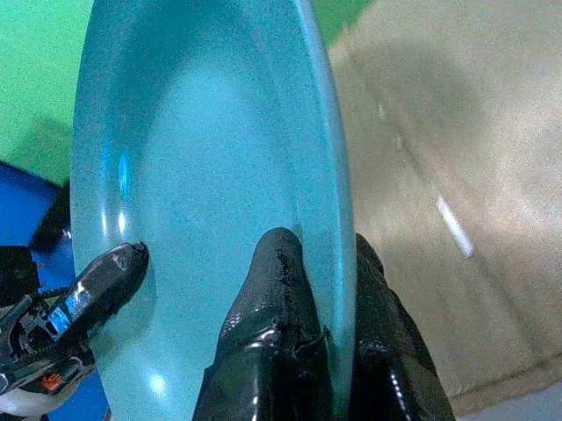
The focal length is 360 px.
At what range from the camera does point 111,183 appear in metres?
0.21

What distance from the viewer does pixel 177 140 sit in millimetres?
154

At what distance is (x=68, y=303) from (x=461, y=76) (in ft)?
0.83

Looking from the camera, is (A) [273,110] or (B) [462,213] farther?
(B) [462,213]

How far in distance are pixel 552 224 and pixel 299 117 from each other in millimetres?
122

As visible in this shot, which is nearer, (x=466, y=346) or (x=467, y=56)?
(x=466, y=346)

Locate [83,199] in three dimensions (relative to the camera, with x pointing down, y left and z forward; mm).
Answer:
(-5, 119, 214)

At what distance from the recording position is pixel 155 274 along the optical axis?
193 mm

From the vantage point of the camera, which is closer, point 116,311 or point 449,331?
point 449,331

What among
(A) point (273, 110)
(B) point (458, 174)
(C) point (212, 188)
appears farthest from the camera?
(B) point (458, 174)

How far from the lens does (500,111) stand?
174 millimetres

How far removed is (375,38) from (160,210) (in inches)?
9.19

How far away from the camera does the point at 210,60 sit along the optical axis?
0.412 ft

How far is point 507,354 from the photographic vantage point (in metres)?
0.13

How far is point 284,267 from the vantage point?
75 mm

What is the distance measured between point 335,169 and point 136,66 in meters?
0.14

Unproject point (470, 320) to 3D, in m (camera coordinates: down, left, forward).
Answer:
(0.046, -0.077, 0.144)

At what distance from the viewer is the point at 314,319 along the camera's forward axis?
66 millimetres

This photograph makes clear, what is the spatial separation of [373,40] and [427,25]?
0.192ft

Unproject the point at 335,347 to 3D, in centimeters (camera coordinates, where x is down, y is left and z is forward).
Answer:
(2.4, -0.9, 6.1)

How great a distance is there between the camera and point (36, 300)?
0.650 feet

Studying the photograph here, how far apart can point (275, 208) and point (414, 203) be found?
0.11 metres

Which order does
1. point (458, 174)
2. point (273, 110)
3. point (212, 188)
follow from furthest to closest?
point (458, 174)
point (212, 188)
point (273, 110)
